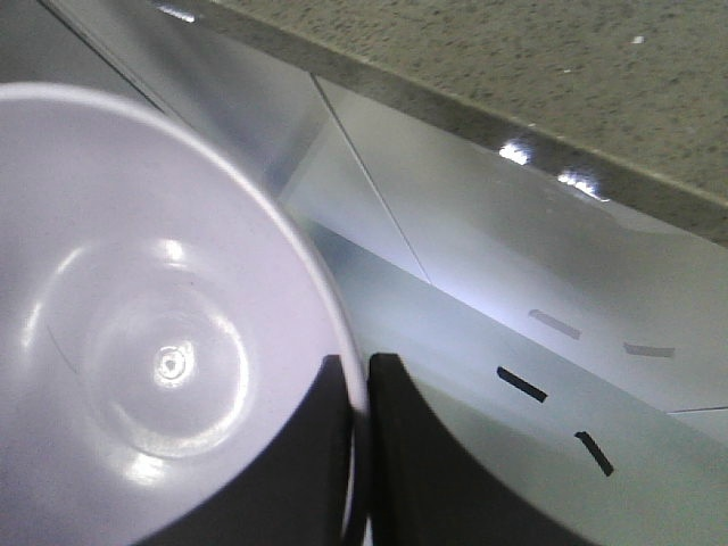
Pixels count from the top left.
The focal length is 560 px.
<question>If you measured straight from the bowl near (x=147, y=330) to pixel (x=633, y=527) with a ruler, what would you get, in meters? No need to be exact. Return JSON.</question>
<answer>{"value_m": 1.02}</answer>
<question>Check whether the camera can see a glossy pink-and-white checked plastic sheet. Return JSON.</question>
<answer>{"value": false}</answer>
<question>Depth ordering question: pixel (x=142, y=291) in front of pixel (x=505, y=371) relative to the camera? Return JSON.</question>
<answer>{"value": true}</answer>
<question>Range to pixel (x=247, y=338), in meters? No need to be exact. Return JSON.</question>
<answer>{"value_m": 0.15}</answer>
